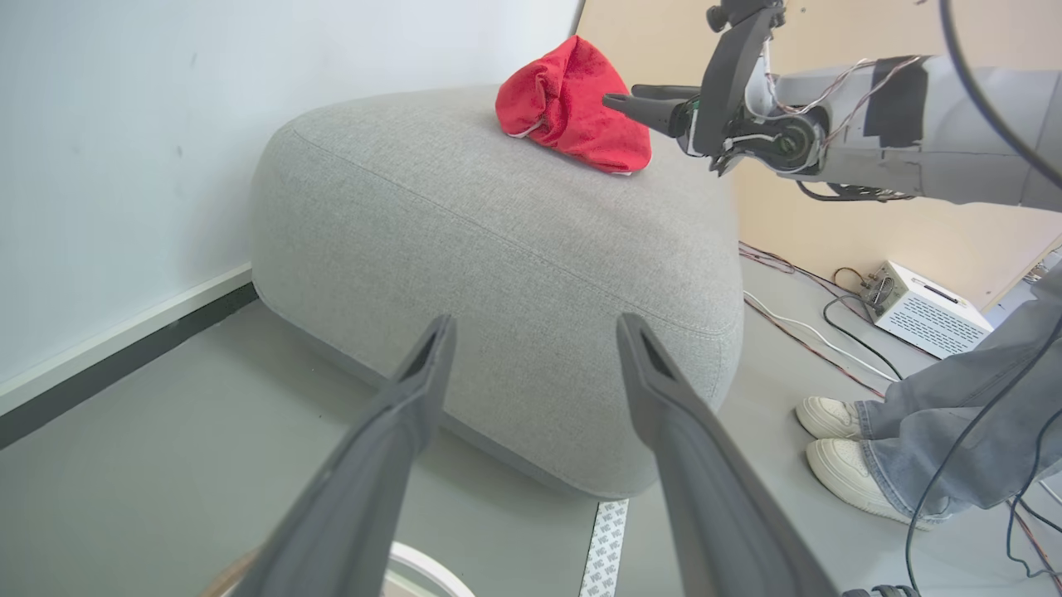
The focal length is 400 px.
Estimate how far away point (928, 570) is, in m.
0.616
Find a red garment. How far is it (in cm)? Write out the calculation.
Position in the image: (551, 110)
Edge pixels: (535, 61), (604, 171)
Apparent size = √((604 − 535)² + (171 − 61)²) = 130 px
Actual size ≈ 13.9 cm
Depth = focal length × actual size ÷ apparent size = 400 × 13.9 ÷ 130 = 42.8 cm
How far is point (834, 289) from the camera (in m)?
1.355
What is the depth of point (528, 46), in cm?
104.5
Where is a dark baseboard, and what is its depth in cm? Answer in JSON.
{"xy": [160, 345], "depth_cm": 49.0}
